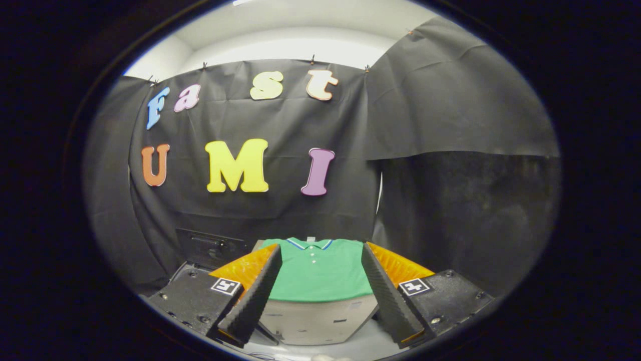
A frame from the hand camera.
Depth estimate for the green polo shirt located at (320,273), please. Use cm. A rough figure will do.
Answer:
35cm
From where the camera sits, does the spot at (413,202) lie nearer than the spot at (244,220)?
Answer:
yep
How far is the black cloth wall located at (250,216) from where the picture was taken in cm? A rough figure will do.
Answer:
79cm
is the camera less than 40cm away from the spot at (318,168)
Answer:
nope
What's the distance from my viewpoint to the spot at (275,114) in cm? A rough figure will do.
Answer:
75cm
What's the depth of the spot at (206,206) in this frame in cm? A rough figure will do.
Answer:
71cm
